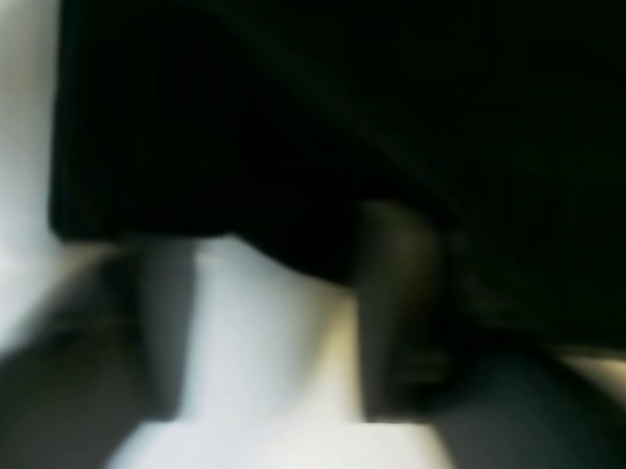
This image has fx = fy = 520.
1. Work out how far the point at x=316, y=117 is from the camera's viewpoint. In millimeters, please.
116
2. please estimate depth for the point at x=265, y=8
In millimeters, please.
119
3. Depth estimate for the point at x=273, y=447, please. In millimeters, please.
114
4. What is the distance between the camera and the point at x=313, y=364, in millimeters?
118
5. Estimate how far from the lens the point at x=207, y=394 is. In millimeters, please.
113
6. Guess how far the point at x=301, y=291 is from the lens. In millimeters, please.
114
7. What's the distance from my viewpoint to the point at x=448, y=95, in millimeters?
127
